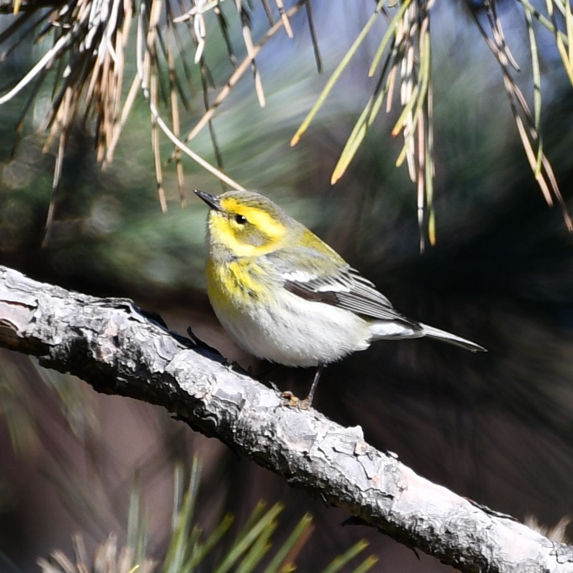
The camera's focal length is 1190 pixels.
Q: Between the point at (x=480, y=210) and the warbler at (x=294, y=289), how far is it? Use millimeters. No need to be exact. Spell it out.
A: Ninety-five millimetres
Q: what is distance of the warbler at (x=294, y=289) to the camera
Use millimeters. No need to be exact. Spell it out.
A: Four hundred forty-eight millimetres
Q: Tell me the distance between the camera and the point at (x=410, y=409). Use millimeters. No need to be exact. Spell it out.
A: Three hundred eighty-seven millimetres
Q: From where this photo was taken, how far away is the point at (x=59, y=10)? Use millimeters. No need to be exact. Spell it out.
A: Three hundred forty-one millimetres
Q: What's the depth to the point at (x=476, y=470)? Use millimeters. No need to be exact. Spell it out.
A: Three hundred ninety millimetres
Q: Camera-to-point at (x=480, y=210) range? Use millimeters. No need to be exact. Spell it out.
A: Three hundred seventy-eight millimetres
